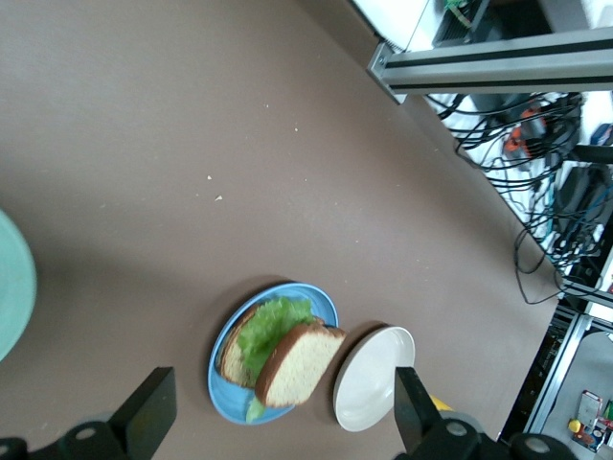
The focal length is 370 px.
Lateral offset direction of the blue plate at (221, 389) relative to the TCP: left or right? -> Left.
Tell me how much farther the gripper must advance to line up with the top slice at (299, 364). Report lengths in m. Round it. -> 0.29 metres.
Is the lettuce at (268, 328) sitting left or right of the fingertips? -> Left.
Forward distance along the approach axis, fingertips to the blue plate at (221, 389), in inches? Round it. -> 11 inches.
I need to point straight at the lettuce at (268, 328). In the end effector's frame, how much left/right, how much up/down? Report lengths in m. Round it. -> 0.04 metres left and 0.08 metres down.
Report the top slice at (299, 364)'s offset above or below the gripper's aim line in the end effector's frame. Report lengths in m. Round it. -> 0.13 metres down.
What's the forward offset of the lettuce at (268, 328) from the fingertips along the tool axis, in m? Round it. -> 0.29 metres.
